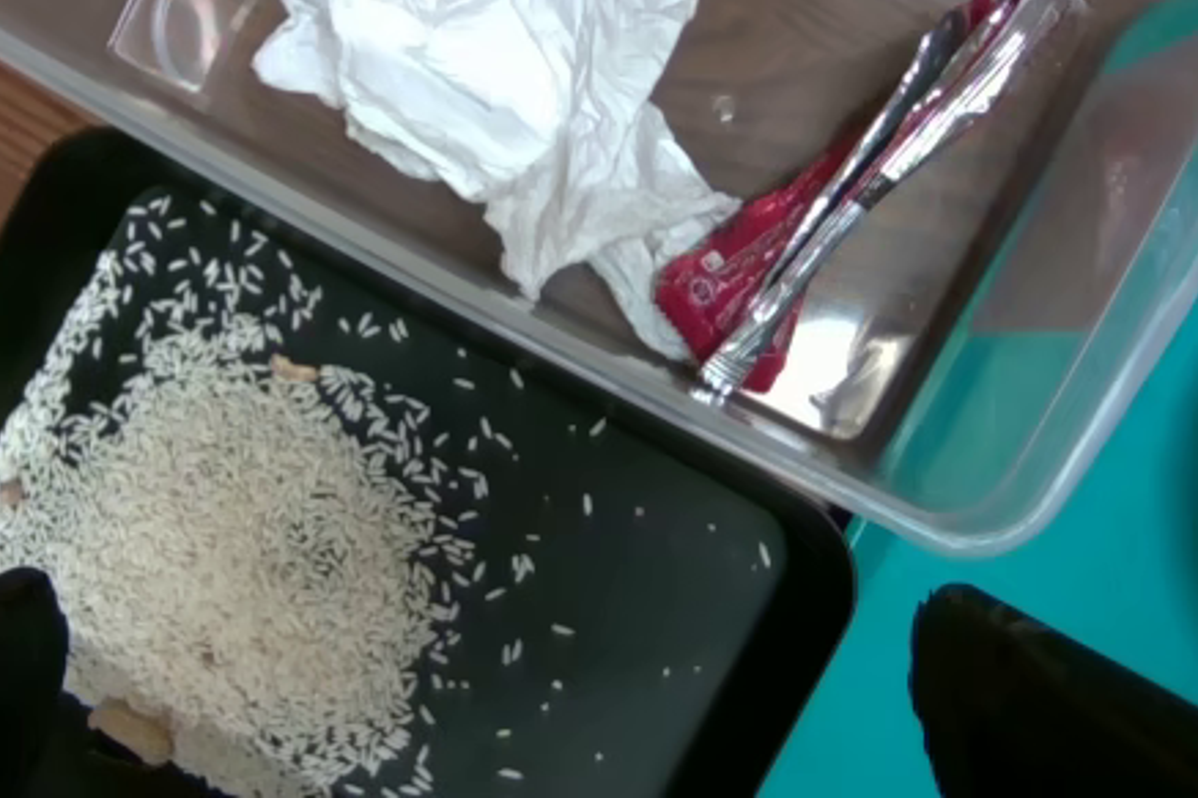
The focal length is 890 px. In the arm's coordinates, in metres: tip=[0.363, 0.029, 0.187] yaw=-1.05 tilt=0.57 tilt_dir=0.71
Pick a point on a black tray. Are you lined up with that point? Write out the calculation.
Black tray: at (615, 552)
Going straight down, the gripper lands at: (560, 472)
Offset right in the image ≈ 0.018 m
Offset up in the image ≈ -0.025 m
Image right, in the arm's axes = (cos(yaw), sin(yaw)) = (cos(-1.05), sin(-1.05)) = (0.498, -0.867)
Image up, in the arm's axes = (-sin(yaw), cos(yaw)) = (0.867, 0.498)
Move = offset right × image right + offset up × image up = 0.018 × (0.498, -0.867) + (-0.025) × (0.867, 0.498) = (-0.013, -0.028) m
Target = tip + move = (0.363, 0.029) + (-0.013, -0.028) = (0.350, 0.001) m
Distance to move = √((-0.013)² + (-0.028)²) = 0.031 m
Lined up (within 0.02 m)? 0.031 ≥ 0.02, so no
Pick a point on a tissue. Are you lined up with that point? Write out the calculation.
Tissue: at (486, 4)
Going straight down, the gripper lands at: (560, 472)
Offset right in the image ≈ -0.021 m
Offset up in the image ≈ 0.141 m
Image right, in the arm's axes = (cos(yaw), sin(yaw)) = (cos(-1.05), sin(-1.05)) = (0.498, -0.867)
Image up, in the arm's axes = (-sin(yaw), cos(yaw)) = (0.867, 0.498)
Move = offset right × image right + offset up × image up = -0.021 × (0.498, -0.867) + 0.141 × (0.867, 0.498) = (0.112, 0.088) m
Target = tip + move = (0.363, 0.029) + (0.112, 0.088) = (0.475, 0.117) m
Distance to move = √(0.112² + 0.088²) = 0.142 m
Lined up (within 0.02 m)? 0.142 ≥ 0.02, so no
